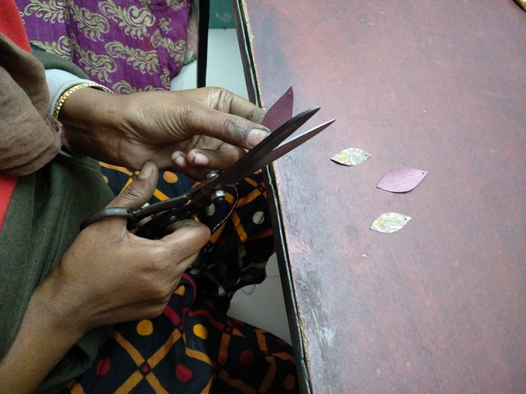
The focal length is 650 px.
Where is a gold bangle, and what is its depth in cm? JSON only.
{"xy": [74, 90], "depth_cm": 61.6}
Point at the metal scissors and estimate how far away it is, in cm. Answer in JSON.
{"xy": [215, 181], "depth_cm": 52.8}
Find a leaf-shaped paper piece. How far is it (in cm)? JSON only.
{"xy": [401, 180], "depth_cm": 57.7}
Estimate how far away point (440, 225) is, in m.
0.564
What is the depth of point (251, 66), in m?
0.625
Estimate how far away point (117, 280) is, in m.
0.557
